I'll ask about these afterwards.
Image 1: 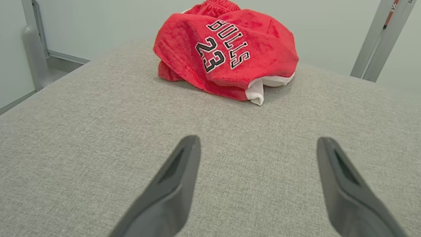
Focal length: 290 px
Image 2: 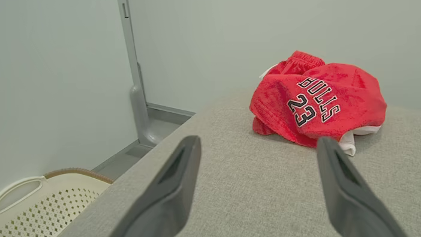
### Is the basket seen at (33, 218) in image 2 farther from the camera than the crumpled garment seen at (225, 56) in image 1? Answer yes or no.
Yes

